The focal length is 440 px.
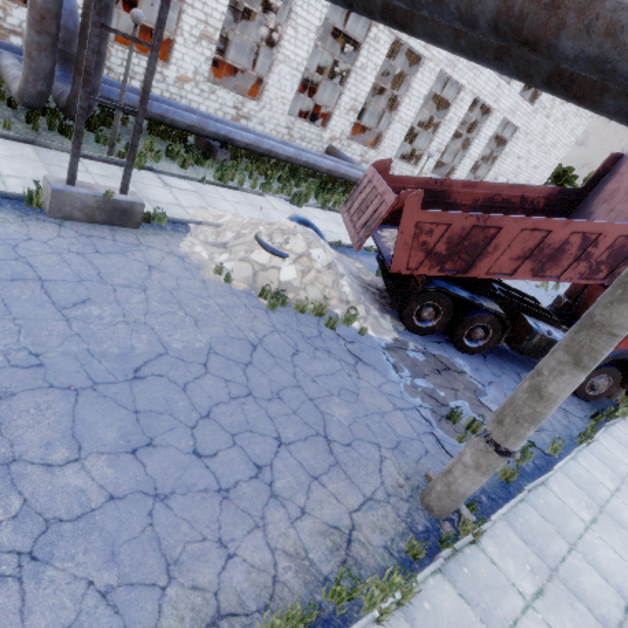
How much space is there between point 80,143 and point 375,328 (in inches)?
279

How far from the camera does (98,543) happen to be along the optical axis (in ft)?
12.7

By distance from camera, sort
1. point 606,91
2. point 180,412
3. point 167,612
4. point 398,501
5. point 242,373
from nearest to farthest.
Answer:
point 606,91, point 167,612, point 180,412, point 398,501, point 242,373

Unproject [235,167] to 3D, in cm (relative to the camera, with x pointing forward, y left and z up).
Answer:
(1525, 270, 485)

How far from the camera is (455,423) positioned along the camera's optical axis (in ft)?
28.6

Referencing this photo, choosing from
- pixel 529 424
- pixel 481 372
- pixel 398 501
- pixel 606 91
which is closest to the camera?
pixel 606 91

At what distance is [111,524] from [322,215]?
14446mm

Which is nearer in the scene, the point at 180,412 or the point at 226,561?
the point at 226,561

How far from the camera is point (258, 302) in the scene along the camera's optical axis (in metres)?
9.20

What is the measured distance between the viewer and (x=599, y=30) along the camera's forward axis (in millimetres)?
2367

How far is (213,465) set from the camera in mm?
5207

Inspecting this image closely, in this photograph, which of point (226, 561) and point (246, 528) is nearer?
point (226, 561)

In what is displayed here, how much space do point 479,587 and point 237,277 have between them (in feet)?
23.2

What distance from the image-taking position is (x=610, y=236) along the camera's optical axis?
10261 millimetres

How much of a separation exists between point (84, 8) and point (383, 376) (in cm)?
971

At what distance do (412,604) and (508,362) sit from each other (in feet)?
31.7

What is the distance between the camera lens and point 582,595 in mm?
6221

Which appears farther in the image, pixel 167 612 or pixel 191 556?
pixel 191 556

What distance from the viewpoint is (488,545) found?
623cm

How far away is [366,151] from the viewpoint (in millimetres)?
26947

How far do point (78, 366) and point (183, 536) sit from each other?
8.77 ft

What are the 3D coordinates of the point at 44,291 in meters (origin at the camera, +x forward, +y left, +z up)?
(6.48, 4.05, 0.32)

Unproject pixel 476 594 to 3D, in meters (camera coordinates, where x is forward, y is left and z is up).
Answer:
(5.37, -2.07, -3.59)
